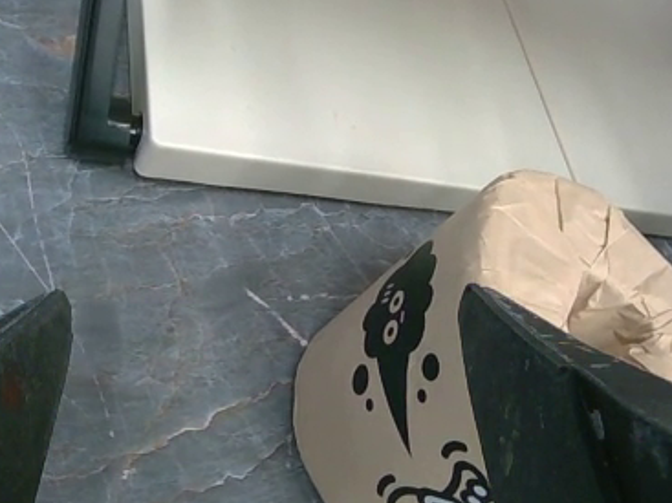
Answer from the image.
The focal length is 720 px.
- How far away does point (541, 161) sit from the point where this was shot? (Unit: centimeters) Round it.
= 38
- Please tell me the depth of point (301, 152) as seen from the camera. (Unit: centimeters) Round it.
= 30
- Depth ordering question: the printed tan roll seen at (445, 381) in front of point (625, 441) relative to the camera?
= no
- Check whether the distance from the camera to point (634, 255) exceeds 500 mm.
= no
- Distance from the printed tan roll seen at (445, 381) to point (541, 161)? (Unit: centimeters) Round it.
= 21
